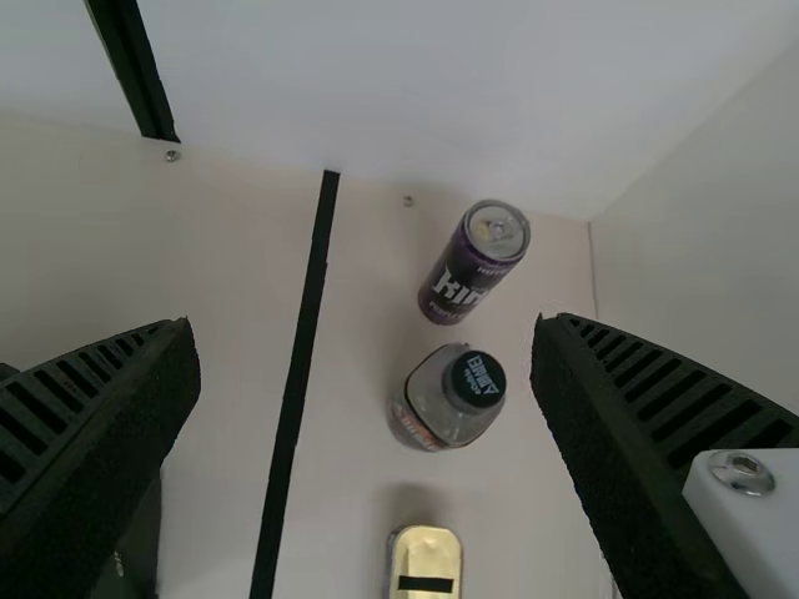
- the can real width: 5.2 centimeters
- distance the can at column 473, row 265 to the bottle at column 437, row 404: 11.4 centimeters
